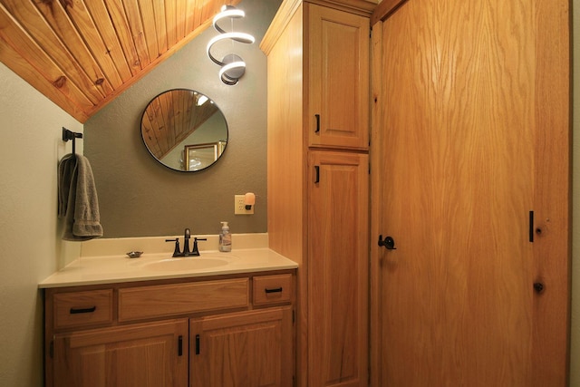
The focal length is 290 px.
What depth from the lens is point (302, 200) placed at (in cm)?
143

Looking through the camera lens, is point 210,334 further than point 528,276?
Yes

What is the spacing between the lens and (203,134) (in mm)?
1859

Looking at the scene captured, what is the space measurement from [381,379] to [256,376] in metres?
0.65

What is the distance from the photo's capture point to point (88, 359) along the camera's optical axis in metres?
1.19

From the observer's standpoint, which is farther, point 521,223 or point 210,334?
point 210,334

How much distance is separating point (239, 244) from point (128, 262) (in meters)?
0.65

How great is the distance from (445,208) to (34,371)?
1.69 m

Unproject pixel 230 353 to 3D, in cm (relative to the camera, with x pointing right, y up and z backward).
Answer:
(-29, -77, -137)

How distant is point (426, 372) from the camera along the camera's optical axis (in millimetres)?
1207

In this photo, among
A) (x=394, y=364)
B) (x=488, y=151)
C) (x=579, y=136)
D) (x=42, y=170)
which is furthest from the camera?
(x=394, y=364)

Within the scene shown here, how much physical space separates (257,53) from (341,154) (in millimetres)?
1035

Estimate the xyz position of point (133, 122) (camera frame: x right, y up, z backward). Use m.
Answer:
(-0.95, 0.43, -1.74)

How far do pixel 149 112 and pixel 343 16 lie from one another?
4.08 ft

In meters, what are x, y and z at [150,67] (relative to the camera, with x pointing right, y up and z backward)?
(-0.85, 0.77, -1.74)

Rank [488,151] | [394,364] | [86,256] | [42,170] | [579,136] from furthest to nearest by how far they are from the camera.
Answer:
[86,256] → [394,364] → [42,170] → [488,151] → [579,136]

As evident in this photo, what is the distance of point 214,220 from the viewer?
189cm

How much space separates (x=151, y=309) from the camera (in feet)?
4.17

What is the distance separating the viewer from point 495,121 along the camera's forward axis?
938 millimetres

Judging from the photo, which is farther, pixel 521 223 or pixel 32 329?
pixel 32 329

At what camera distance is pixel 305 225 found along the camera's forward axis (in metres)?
1.43

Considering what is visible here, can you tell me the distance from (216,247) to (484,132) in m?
1.55

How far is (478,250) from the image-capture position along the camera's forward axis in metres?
1.00
